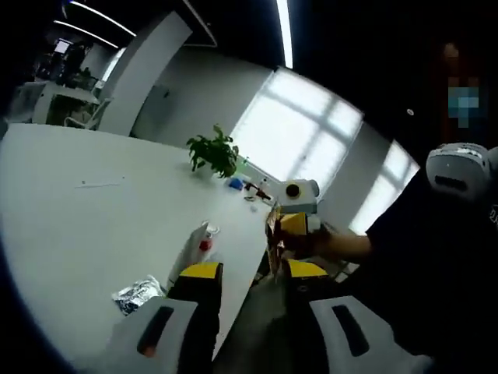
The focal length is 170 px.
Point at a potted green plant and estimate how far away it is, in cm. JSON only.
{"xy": [213, 153], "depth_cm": 102.9}
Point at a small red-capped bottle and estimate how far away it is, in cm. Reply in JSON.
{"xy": [205, 242], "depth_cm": 30.8}
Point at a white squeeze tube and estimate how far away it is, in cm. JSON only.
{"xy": [191, 248], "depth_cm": 24.6}
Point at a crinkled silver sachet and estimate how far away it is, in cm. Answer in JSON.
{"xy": [137, 294], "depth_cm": 20.8}
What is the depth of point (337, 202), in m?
2.319
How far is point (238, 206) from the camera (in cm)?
103.7
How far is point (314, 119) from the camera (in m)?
2.352
